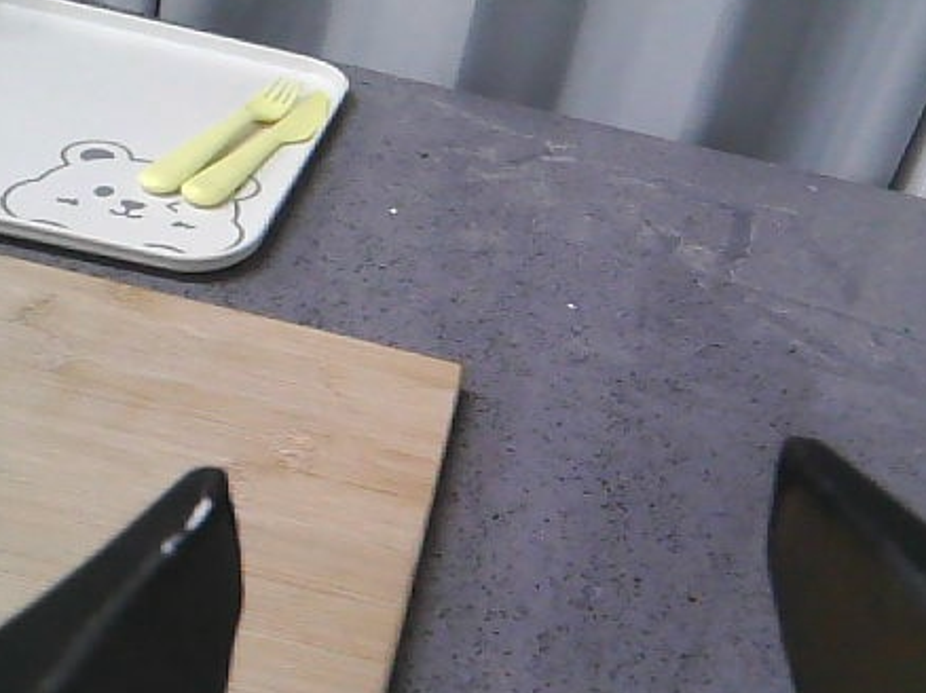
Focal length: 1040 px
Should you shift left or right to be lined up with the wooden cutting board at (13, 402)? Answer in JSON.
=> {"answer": "left"}
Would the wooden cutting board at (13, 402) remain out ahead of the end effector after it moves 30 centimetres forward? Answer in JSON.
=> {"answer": false}
